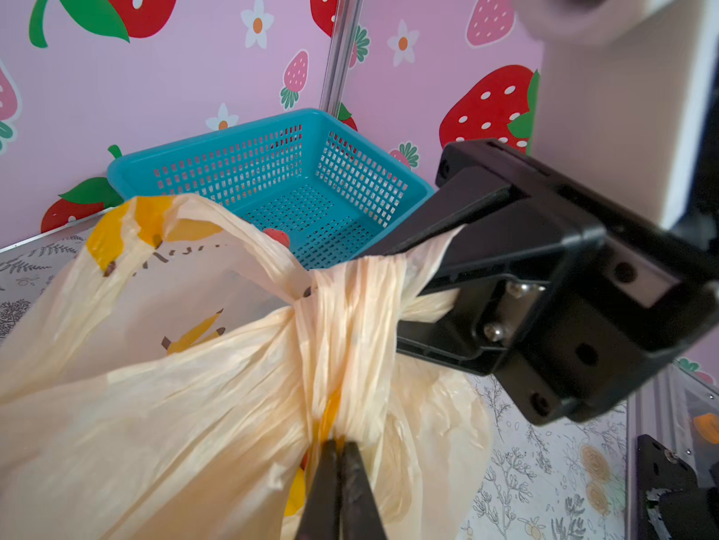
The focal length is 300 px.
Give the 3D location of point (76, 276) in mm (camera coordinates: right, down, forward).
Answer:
(-117, 2, 117)

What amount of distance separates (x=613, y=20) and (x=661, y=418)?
618 millimetres

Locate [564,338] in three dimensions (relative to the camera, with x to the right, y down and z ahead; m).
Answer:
(0.073, 0.023, 0.111)

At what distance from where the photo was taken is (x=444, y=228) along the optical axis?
0.107m

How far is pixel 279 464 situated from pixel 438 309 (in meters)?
0.077

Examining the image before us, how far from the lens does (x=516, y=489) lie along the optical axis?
33.9 cm

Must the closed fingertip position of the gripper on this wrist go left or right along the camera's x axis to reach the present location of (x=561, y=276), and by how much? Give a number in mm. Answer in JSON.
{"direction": "right", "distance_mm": 70}

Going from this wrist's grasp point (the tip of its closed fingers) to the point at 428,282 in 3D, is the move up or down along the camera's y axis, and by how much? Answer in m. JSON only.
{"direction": "up", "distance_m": 0.051}

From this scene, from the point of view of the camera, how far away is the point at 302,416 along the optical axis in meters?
0.092

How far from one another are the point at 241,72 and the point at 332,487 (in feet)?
1.890

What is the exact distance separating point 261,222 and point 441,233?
411mm

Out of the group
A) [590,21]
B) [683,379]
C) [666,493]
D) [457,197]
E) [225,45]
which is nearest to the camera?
[590,21]

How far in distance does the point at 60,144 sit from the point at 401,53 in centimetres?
54.6

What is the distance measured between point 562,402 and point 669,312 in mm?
40

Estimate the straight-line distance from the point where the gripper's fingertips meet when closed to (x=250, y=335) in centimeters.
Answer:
4.5

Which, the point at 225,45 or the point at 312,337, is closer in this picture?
the point at 312,337

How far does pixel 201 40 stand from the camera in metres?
0.414

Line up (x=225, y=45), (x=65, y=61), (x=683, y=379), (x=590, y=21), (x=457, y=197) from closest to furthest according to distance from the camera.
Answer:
(x=590, y=21) < (x=457, y=197) < (x=65, y=61) < (x=225, y=45) < (x=683, y=379)

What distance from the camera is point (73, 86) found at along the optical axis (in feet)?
1.065

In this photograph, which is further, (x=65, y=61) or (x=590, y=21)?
(x=65, y=61)

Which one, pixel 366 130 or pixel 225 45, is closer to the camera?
pixel 225 45

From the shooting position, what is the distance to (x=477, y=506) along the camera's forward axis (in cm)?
31.6

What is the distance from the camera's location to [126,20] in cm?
33.5

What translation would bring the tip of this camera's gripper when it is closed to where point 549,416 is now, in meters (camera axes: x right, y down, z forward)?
(0.075, -0.006, 0.019)

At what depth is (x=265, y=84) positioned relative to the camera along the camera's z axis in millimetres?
541

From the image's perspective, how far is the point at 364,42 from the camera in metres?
0.611

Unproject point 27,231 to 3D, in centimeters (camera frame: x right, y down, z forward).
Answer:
(-41.4, -4.5, 35.2)
